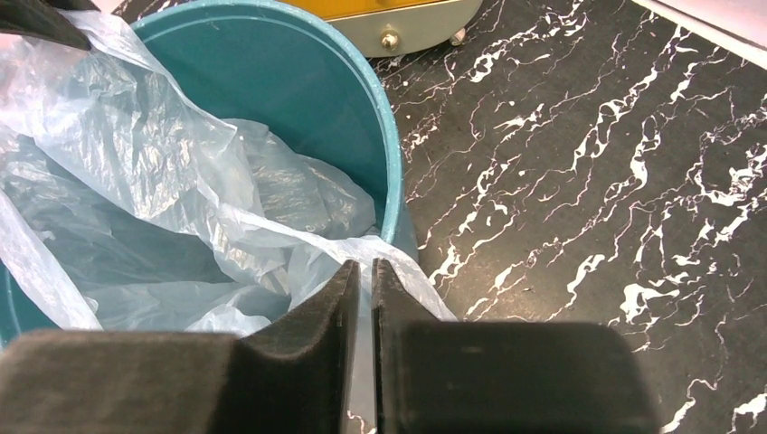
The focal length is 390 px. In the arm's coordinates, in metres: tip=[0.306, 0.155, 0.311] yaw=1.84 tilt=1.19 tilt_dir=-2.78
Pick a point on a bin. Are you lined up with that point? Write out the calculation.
Bin: pixel (264, 65)
Spot straight below the gripper: (367, 270)
Error right in the image ≈ -0.088 m
Error up in the image ≈ 0.157 m
Image right, in the arm's axes = (cos(yaw), sin(yaw)) = (cos(1.84), sin(1.84)) = (-0.266, 0.964)
Image up, in the arm's axes = (-sin(yaw), cos(yaw)) = (-0.964, -0.266)
Move = error right · image right + error up · image up = -0.088 · (-0.266, 0.964) + 0.157 · (-0.964, -0.266) = (-0.128, -0.127) m
Goal = tip + move = (0.306, 0.155) + (-0.128, -0.127) = (0.178, 0.028) m
Length of the move = √((-0.128)² + (-0.127)²) = 0.180 m
Lined up (within 0.02 m)? 0.180 ≥ 0.02, so no
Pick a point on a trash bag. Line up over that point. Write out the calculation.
Trash bag: pixel (179, 228)
Spot straight below the gripper: (367, 270)
Error right in the image ≈ -0.137 m
Error up in the image ≈ 0.043 m
Image right, in the arm's axes = (cos(yaw), sin(yaw)) = (cos(1.84), sin(1.84)) = (-0.266, 0.964)
Image up, in the arm's axes = (-sin(yaw), cos(yaw)) = (-0.964, -0.266)
Move = error right · image right + error up · image up = -0.137 · (-0.266, 0.964) + 0.043 · (-0.964, -0.266) = (-0.005, -0.144) m
Goal = tip + move = (0.306, 0.155) + (-0.005, -0.144) = (0.301, 0.011) m
Length of the move = √((-0.005)² + (-0.144)²) = 0.144 m
Already lined up (within 0.02 m)? 0.144 ≥ 0.02, so no
